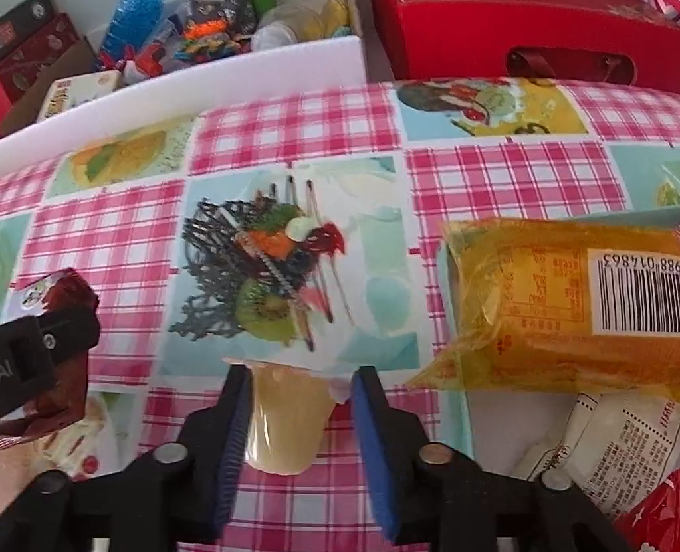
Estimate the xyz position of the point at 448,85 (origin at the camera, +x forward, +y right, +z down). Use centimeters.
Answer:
(24.0, 7.3, -12.3)

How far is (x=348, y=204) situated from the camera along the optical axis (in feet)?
0.660

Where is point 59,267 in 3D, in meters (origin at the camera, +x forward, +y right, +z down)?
(0.206, -0.169, -0.005)

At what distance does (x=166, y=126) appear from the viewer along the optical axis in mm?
255

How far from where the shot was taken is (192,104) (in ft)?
0.908

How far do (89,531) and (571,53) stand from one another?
433 millimetres

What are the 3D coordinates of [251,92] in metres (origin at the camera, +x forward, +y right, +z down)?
(0.274, -0.063, -0.135)

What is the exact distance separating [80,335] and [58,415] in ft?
0.103

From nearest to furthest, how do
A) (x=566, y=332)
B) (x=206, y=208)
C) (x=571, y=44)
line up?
(x=566, y=332)
(x=206, y=208)
(x=571, y=44)

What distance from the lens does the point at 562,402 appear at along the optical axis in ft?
0.445

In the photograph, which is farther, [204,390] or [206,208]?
[206,208]

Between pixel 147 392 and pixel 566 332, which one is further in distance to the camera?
pixel 147 392

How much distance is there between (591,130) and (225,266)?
227 mm

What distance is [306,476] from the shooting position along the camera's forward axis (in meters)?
0.139

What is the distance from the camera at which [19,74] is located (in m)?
0.362

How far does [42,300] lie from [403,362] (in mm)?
146

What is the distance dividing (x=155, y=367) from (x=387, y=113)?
18.7 centimetres

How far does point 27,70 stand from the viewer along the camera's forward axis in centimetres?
37.5

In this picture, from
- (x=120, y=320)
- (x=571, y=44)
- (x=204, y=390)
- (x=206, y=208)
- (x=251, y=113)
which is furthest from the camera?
(x=571, y=44)

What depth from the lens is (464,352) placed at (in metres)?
0.109

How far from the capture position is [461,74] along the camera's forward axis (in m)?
0.308

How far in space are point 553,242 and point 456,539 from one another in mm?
82

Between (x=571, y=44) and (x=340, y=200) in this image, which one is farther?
(x=571, y=44)
